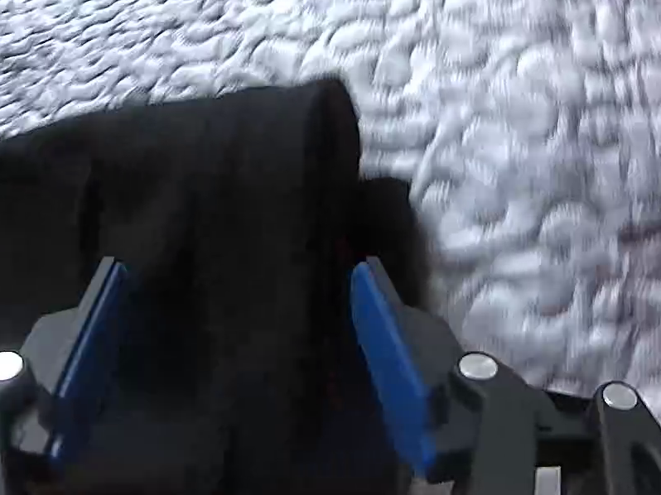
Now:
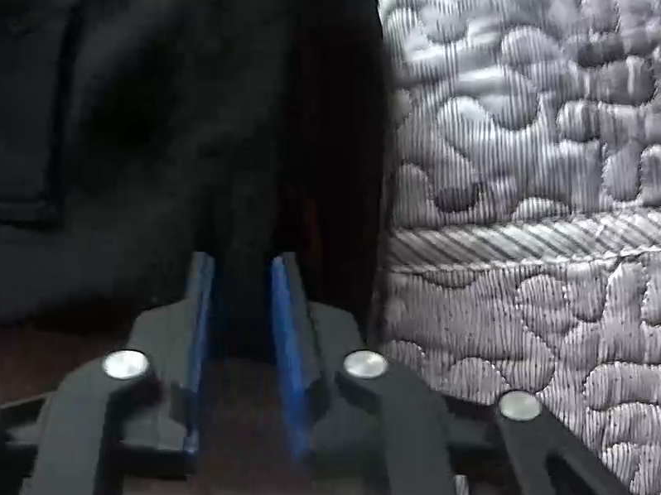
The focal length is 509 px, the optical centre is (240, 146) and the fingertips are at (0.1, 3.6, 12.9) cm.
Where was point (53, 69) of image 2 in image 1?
[75, 237]
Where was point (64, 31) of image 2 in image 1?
[81, 206]
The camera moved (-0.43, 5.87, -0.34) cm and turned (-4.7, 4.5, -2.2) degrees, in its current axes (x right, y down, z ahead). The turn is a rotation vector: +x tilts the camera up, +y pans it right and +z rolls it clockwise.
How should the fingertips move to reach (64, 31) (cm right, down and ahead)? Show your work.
In image 1: (81, 206)
Lens distortion: too large to triangulate
Estimated depth ~ 20.2 cm
Right of the camera ~ -7.5 cm
Down from the camera ~ -4.9 cm
Offset = (right, down, depth) - fingertips = (-7.5, -4.9, 20.2) - (0.1, 3.6, 12.9) = (-7.6, -8.5, 7.3) cm
Between the fingers? no
